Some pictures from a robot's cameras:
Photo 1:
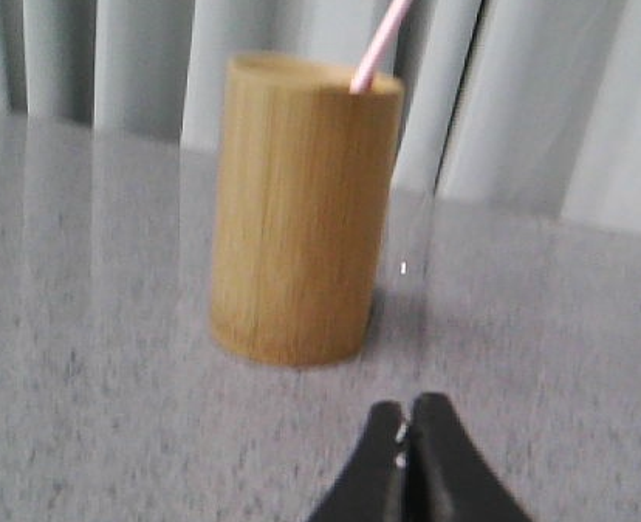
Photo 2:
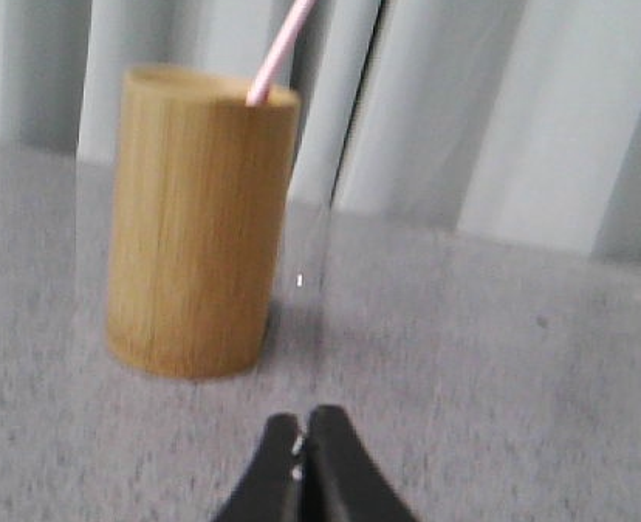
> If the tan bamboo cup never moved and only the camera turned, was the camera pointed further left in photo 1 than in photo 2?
Yes.
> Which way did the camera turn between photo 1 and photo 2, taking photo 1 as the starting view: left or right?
Right.
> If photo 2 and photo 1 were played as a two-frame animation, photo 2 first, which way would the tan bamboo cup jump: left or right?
Right.
